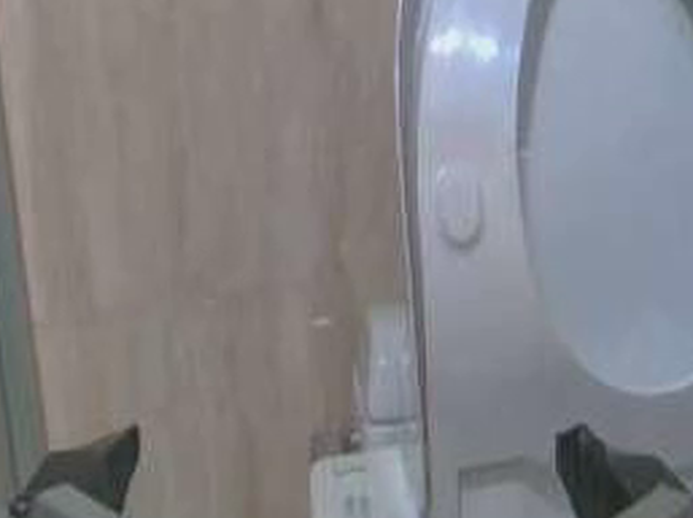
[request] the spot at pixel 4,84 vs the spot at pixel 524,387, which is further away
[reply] Comparing how far the spot at pixel 4,84 and the spot at pixel 524,387 are from the camera, the farther is the spot at pixel 4,84.
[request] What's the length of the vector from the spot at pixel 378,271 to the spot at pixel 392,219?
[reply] The distance of the spot at pixel 378,271 from the spot at pixel 392,219 is about 4.8 cm.
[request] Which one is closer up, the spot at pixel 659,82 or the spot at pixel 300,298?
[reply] Of the two, the spot at pixel 659,82 and the spot at pixel 300,298, the one nearest the camera is the spot at pixel 659,82.
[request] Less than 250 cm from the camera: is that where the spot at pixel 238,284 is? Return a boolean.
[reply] true
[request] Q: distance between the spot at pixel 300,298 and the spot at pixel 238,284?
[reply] A string stretched from the spot at pixel 300,298 to the spot at pixel 238,284 would measure 7.3 cm.
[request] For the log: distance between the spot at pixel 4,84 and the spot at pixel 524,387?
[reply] A straight line from the spot at pixel 4,84 to the spot at pixel 524,387 would be 62.6 cm long.
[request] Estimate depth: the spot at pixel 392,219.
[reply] In this image, the depth of the spot at pixel 392,219 is roughly 101.3 cm.
